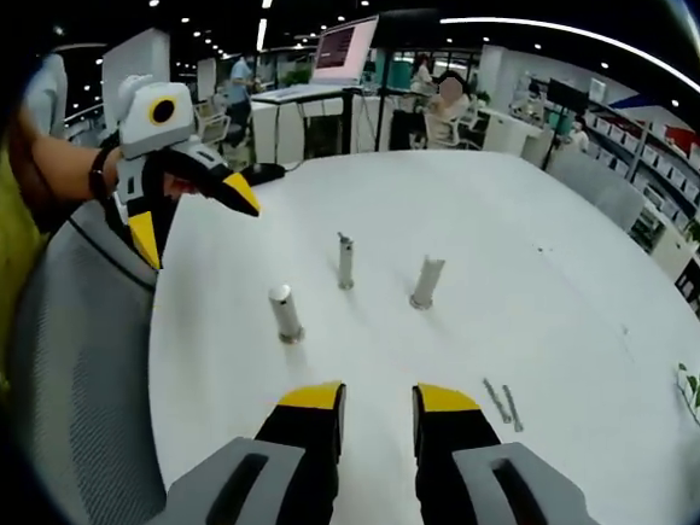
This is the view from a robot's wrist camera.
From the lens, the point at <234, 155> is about 2.8 metres away.
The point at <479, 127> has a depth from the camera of 2.9 metres.
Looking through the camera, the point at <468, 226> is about 0.4 metres away.
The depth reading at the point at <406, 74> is 1.4 metres.
